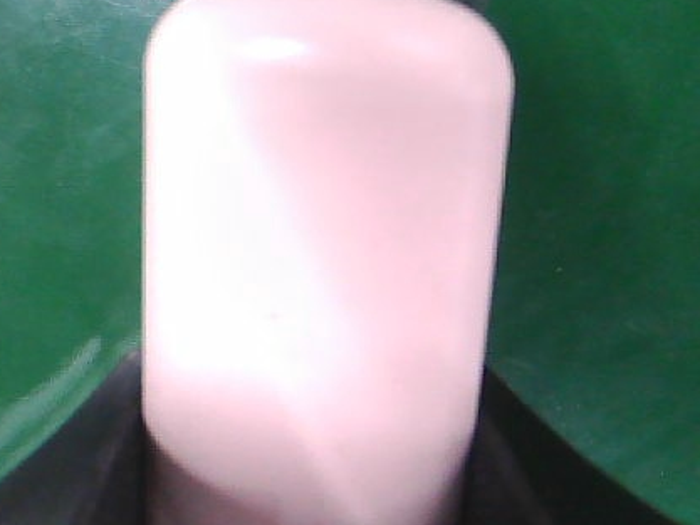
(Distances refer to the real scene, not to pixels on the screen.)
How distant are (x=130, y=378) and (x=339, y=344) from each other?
32mm

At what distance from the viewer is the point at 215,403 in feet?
0.325

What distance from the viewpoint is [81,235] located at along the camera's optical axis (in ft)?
0.743

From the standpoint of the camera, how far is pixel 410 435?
0.330ft

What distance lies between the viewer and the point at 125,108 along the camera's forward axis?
21.2cm

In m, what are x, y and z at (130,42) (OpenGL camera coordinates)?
(-0.056, 0.056, -0.206)

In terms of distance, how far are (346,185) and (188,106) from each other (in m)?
0.019

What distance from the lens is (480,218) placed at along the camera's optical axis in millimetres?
99

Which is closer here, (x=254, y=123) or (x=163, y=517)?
(x=254, y=123)

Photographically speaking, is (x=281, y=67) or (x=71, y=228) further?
(x=71, y=228)

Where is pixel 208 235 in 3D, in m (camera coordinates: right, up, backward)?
(-0.016, 0.003, -0.094)

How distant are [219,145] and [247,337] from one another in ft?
0.074

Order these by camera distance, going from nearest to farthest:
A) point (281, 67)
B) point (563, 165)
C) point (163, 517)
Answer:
point (281, 67) < point (163, 517) < point (563, 165)

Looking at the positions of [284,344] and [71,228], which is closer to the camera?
[284,344]

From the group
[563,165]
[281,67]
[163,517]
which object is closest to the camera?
[281,67]

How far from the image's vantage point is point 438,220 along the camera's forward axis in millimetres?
95

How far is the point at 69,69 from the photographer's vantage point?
0.209 meters

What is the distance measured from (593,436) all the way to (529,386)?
24 mm

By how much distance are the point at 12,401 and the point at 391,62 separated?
0.202 meters

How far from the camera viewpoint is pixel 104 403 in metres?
0.102

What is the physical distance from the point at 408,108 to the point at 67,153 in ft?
0.503

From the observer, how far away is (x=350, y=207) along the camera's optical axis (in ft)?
0.301

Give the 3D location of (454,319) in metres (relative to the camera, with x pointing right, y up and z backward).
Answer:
(0.012, -0.007, -0.099)
